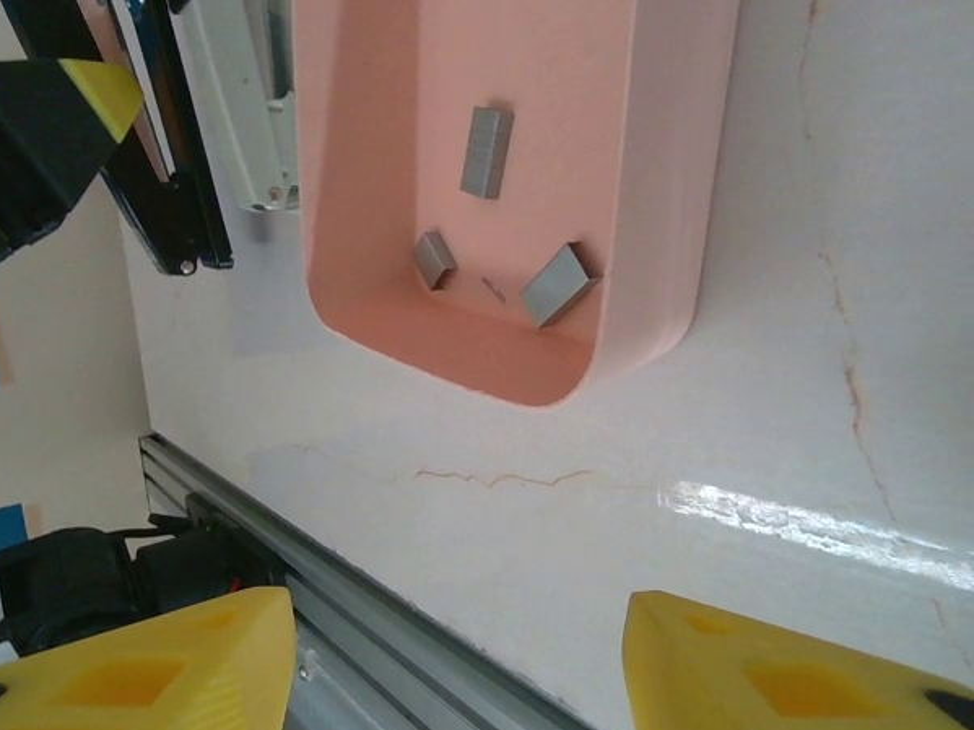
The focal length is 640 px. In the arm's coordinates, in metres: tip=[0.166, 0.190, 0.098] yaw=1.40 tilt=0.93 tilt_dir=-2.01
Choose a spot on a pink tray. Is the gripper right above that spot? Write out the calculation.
Pink tray: pixel (639, 88)
Where the gripper would land: (764, 479)
Error right in the picture ≈ -0.010 m
Error up in the picture ≈ 0.080 m
Picture right, in the arm's axes = (cos(yaw), sin(yaw)) = (cos(1.40), sin(1.40)) = (0.170, 0.985)
Picture up, in the arm's axes = (-sin(yaw), cos(yaw)) = (-0.985, 0.170)
Move = error right × picture right + error up × picture up = -0.010 × (0.170, 0.985) + 0.080 × (-0.985, 0.170) = (-0.080, 0.004) m
Target = tip + move = (0.166, 0.190) + (-0.080, 0.004) = (0.086, 0.194) m
Length of the move = √((-0.080)² + 0.004²) = 0.080 m
Lined up (within 0.02 m)? 0.080 ≥ 0.02, so no
